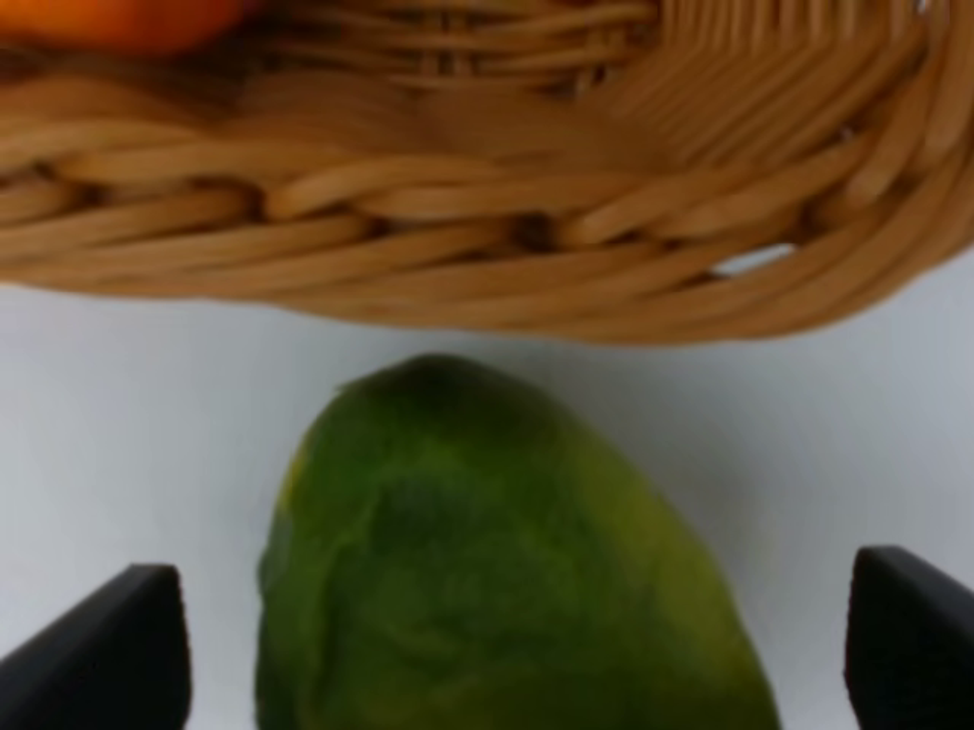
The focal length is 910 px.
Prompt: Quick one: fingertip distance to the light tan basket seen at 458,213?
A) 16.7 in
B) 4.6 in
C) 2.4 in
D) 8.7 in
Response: C)

